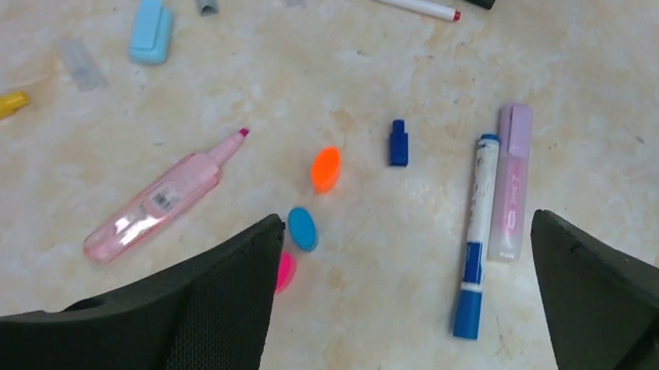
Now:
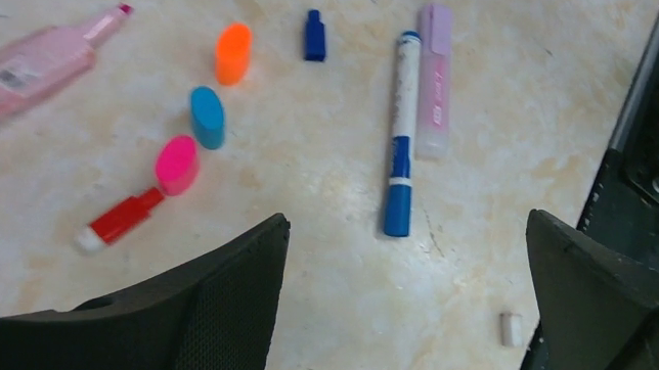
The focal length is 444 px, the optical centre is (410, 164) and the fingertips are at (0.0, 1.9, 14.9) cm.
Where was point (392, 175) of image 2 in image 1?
[464, 280]
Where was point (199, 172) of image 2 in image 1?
[294, 272]
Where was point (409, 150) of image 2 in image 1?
[481, 256]
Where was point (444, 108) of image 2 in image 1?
[519, 211]
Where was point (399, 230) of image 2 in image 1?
[468, 334]
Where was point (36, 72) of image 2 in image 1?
[179, 193]
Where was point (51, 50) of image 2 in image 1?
[190, 175]
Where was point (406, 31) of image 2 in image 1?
[485, 133]
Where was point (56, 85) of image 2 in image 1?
[193, 202]
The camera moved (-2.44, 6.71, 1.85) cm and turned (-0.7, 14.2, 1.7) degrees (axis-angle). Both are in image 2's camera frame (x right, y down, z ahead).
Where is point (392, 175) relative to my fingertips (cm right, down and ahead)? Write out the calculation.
Same point in image 1: (464, 280)
Lens distortion: small
Corrected for the turn = (464, 280) rotated by (0.7, -14.2, -1.7) degrees = (357, 274)
Shift in y = 274 - 175 = 99 px
Pixels from centre = 274 - 164 = 110 px
Depth = (focal length · move down - pixels from centre · move ahead) / shift = (444 · 6.71 - 110 · 1.85) / 99 = (2979.24 - 203.5) / 99 = 2775.74 / 99 = 28.0 cm
Right of the camera = (x - centre x) · depth / focal length = (392 - 410) · 28.0 / 444 = -1.1 cm
Down from the camera = (y - centre y) · depth / focal length = (175 - 164) · 28.0 / 444 = 0.7 cm
Offset = (right, down, depth) - fingertips = (-1.1, 0.7, 28.0) - (0.0, 1.9, 14.9) = (-1.1, -1.2, 13.1) cm
Would the fingertips close on that exact spot? no
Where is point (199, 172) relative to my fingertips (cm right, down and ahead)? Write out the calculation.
Same point in image 1: (294, 272)
Lens distortion: small
Corrected for the turn = (294, 272) rotated by (0.7, -14.2, -1.7) degrees = (170, 283)
Shift in y = 283 - 172 = 111 px
Pixels from centre = 283 - 164 = 119 px
Depth = (focal length · move down - pixels from centre · move ahead) / shift = (444 · 6.71 - 119 · 1.85) / 111 = (2979.24 - 220.15) / 111 = 2759.09 / 111 = 24.9 cm
Right of the camera = (x - centre x) · depth / focal length = (199 - 410) · 24.9 / 444 = -11.8 cm
Down from the camera = (y - centre y) · depth / focal length = (172 - 164) · 24.9 / 444 = 0.4 cm
Offset = (right, down, depth) - fingertips = (-11.8, 0.4, 24.9) - (0.0, 1.9, 14.9) = (-11.8, -1.5, 10.0) cm
Would the fingertips close on that exact spot? no
